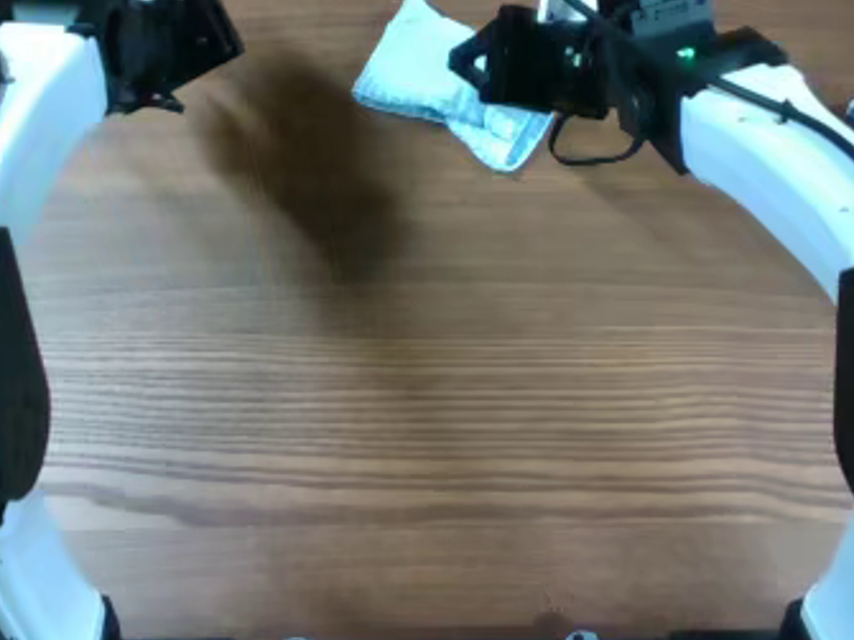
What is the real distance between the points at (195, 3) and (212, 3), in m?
0.021
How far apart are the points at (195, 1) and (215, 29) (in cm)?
2.4
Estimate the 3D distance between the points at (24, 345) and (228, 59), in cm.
37.7
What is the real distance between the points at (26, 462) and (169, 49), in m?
0.357
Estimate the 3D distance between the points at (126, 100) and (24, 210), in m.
0.294
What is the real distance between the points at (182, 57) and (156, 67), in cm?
3.8
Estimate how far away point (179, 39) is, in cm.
80.1
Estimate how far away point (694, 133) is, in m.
0.628
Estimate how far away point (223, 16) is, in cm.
82.8
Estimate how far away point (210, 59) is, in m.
0.813
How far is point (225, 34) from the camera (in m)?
0.818
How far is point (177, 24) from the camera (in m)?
0.802
